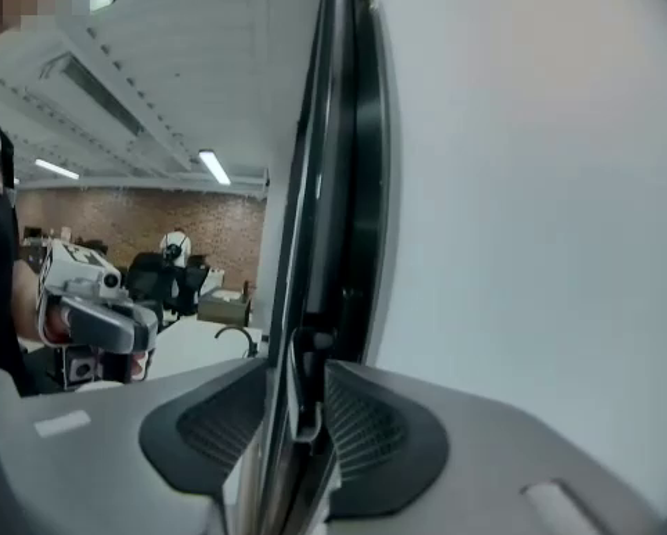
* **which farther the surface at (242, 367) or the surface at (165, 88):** surface at (165, 88)
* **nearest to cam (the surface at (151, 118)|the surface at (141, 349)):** surface at (141, 349)
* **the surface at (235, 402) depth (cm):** 7.8
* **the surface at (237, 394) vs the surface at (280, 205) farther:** surface at (280, 205)
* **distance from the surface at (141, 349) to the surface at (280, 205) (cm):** 253.8
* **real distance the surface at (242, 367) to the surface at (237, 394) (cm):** 1.3
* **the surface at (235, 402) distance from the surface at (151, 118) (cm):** 296.3
